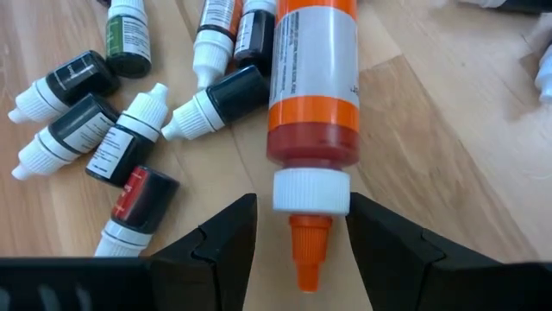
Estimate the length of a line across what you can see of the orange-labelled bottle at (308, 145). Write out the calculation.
Physical size ≈ 3.1 cm
Edge pixels: (267, 145), (358, 145)
Size in the image = 358 - 267 = 91 px
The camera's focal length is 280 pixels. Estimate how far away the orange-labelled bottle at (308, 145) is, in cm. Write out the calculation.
Distance from the camera = focal length × physical size / size in the image = 280 × 3.1 / 91 = 9.5 cm
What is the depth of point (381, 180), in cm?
11.8
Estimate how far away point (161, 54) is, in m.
0.143
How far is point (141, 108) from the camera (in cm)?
11.7
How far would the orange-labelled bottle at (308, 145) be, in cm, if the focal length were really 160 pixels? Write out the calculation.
Distance from the camera = focal length × physical size / size in the image = 160 × 3.1 / 91 = 5.5 cm
